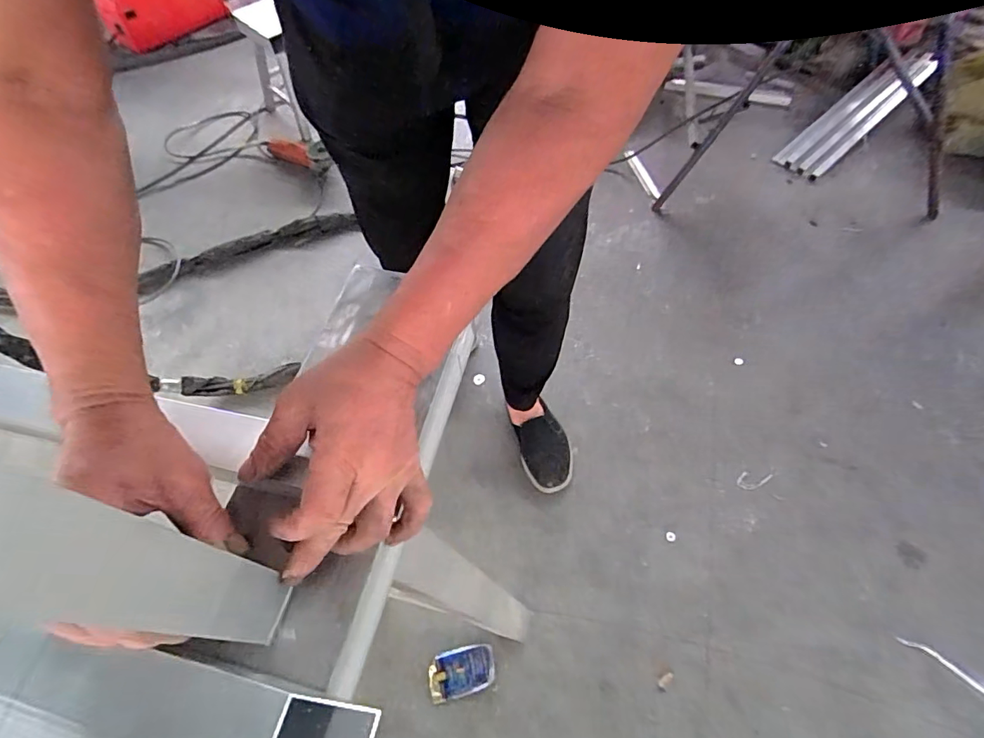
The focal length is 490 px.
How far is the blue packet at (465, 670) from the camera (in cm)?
85.4
